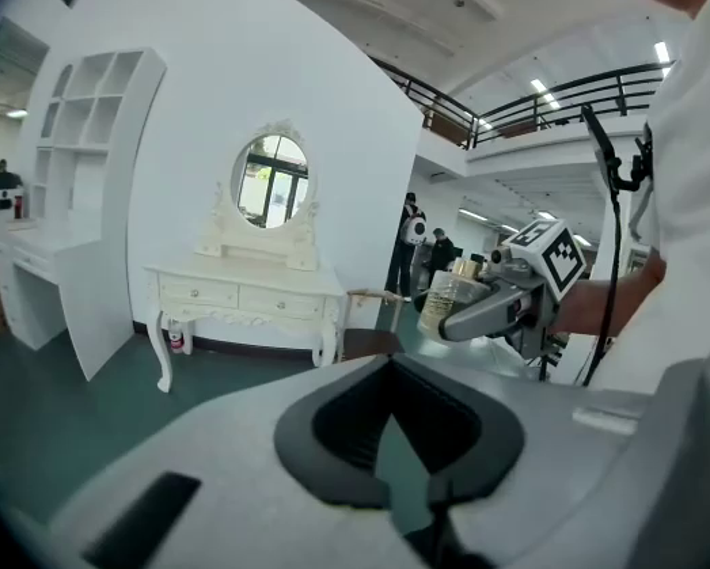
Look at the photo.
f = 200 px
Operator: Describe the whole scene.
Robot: A large indoor space with a green floor has a cream dressing table with a mirror against a white wall, and a white desk with shelves on the left. In front, one gripper is close to the camera while another, with a black-and-white marker cube on it, holds a clear bottle. A couple of people stand in the background, under an upper level with a black railing.
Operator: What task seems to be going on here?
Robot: Handling a bottle with a gripper
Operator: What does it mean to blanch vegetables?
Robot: Boil briefly, then cool in ice water
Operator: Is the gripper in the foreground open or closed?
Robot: It looks closed, with the tips of its black fingers meeting.
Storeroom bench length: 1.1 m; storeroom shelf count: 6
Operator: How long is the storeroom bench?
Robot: The storeroom bench is 1.1 m long.
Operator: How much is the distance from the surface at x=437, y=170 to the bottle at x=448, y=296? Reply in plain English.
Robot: A straight line from the surface at x=437, y=170 to the bottle at x=448, y=296 would be 4.31 m long.
